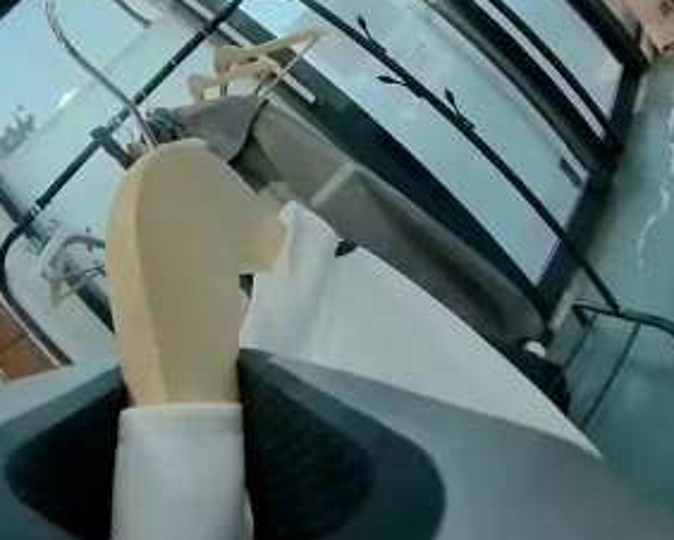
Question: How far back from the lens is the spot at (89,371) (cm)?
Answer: 8.3

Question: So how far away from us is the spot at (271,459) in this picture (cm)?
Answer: 9.8

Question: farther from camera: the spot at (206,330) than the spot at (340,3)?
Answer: No

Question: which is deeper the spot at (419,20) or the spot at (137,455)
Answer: spot at (419,20)

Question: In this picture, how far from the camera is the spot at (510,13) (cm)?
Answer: 153.0

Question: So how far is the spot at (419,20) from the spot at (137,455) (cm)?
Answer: 174.2

